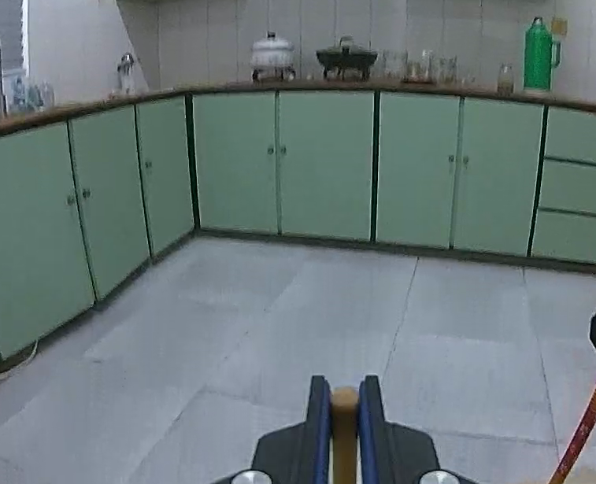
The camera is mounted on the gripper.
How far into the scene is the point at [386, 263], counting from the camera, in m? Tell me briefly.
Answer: The estimated depth of the point at [386, 263] from the camera is 2.128 m.
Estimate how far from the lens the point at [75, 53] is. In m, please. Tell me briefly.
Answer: The distance from the camera to the point at [75, 53] is 2.170 m.
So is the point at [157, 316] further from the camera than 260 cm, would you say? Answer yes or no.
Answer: No
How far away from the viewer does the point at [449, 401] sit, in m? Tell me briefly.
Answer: In camera coordinates, the point at [449, 401] has a depth of 1.224 m.
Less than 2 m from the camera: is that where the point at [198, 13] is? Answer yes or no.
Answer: No
